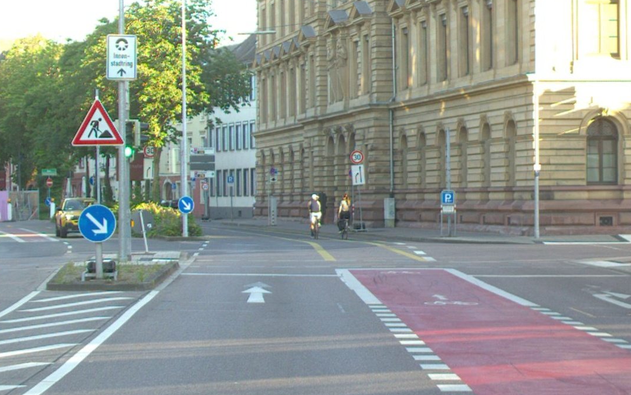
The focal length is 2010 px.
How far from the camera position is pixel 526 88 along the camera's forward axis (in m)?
75.5

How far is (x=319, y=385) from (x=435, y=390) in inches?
36.2

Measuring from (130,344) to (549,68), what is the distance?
53891 mm

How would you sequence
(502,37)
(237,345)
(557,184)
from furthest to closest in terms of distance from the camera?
(502,37) → (557,184) → (237,345)

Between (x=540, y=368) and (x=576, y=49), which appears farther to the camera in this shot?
(x=576, y=49)

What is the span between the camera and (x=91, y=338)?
20170 mm

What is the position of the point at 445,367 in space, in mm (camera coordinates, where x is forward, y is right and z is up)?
(17247, 1121, -1449)

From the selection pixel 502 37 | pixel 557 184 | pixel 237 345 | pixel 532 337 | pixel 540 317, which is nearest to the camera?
pixel 237 345

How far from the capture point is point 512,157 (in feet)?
254

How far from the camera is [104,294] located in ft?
92.1

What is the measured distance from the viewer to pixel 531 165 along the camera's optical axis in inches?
2993

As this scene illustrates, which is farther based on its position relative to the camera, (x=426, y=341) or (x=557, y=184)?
(x=557, y=184)

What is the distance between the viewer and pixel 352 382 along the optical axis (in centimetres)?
1589

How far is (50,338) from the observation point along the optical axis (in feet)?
66.2

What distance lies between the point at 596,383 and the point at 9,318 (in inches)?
378

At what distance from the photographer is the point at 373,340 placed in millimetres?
20351

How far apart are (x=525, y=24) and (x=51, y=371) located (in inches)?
2394

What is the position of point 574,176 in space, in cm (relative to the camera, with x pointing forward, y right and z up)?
(7235, 937, 76)

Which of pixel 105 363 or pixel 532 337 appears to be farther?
pixel 532 337

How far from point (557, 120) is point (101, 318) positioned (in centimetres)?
5048

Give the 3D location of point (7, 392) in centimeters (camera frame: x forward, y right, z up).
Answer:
(1480, -226, -142)

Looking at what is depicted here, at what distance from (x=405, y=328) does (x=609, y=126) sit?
51.8 m

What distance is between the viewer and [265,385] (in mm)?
15572
